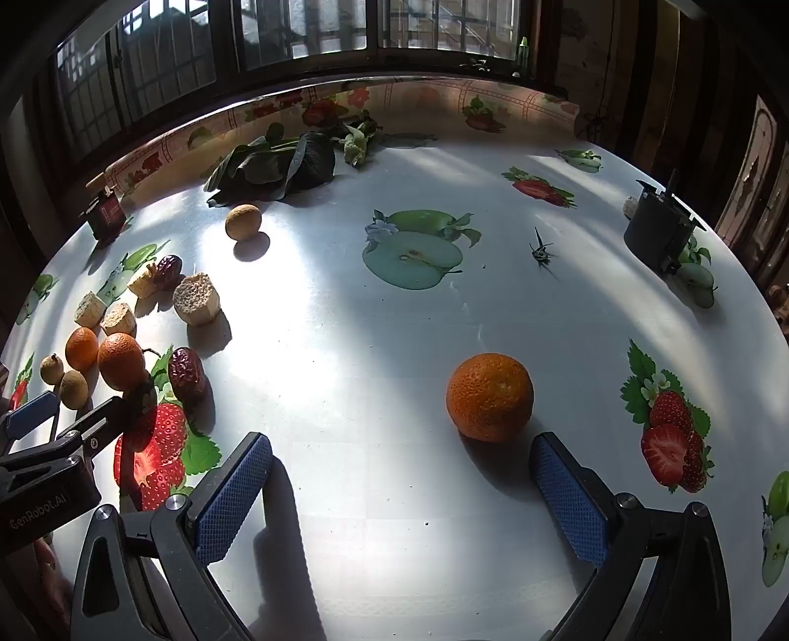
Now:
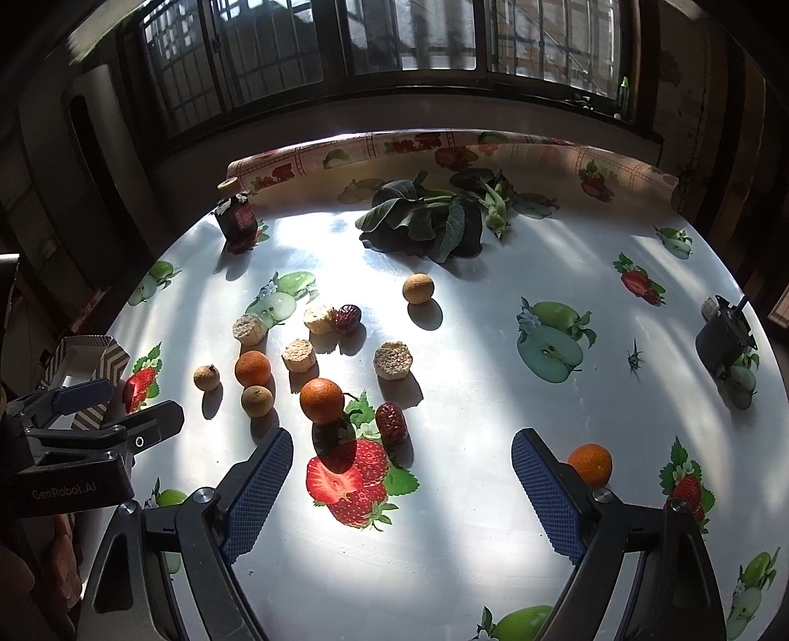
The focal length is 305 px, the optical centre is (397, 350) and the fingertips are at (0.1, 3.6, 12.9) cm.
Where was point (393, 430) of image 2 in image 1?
[180, 380]
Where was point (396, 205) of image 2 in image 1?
[235, 154]
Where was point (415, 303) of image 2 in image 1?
[243, 239]
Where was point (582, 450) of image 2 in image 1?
[467, 364]
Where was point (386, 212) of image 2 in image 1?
[226, 164]
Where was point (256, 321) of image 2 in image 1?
[91, 299]
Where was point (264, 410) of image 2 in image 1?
[81, 398]
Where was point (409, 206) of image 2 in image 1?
[248, 152]
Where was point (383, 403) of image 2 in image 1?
[177, 349]
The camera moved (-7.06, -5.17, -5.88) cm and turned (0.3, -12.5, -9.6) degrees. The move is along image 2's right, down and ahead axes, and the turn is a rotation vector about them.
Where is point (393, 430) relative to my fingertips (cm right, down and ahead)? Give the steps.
Match in image 1: (180, 380)
Lens distortion: too large to triangulate
Depth by eye ≈ 19.1 cm
Right of the camera = (x − centre x) × depth ÷ focal length = (393 − 397) × 19.1 ÷ 305 = -0.3 cm
Down from the camera = (y − centre y) × depth ÷ focal length = (430 − 350) × 19.1 ÷ 305 = 5.0 cm
From the fingertips = (right, down, depth) − fingertips = (-0.3, 5.0, 19.1) − (0.1, 3.6, 12.9) = (-0.4, 1.4, 6.2) cm
Is that point where the fingertips would close? no
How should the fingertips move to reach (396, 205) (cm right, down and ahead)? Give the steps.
Match in image 1: (235, 154)
Lens distortion: too large to triangulate
Depth by eye ≈ 30.5 cm
Right of the camera ≈ 0.0 cm
Down from the camera ≈ -15.8 cm
From the fingertips = (right, down, depth) − fingertips = (0.0, -15.8, 30.5) − (0.1, 3.6, 12.9) = (-0.1, -19.4, 17.6) cm
Is that point where the fingertips would close? no
